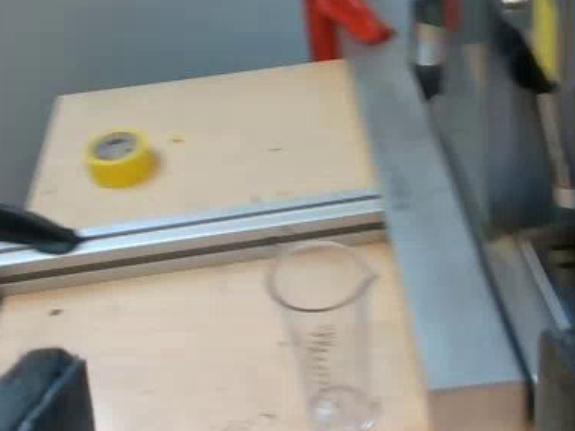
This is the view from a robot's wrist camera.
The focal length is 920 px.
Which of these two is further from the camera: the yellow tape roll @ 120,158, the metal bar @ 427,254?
The yellow tape roll.
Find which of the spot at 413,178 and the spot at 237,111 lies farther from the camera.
The spot at 237,111.
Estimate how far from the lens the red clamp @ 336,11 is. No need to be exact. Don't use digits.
Thirty-four inches.
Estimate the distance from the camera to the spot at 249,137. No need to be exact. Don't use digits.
Thirty-two inches.
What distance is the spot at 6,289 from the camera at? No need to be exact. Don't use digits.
Twenty-seven inches.
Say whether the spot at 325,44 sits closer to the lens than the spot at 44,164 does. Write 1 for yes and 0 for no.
0
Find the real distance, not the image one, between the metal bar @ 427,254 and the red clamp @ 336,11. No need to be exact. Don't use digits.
Fourteen inches.
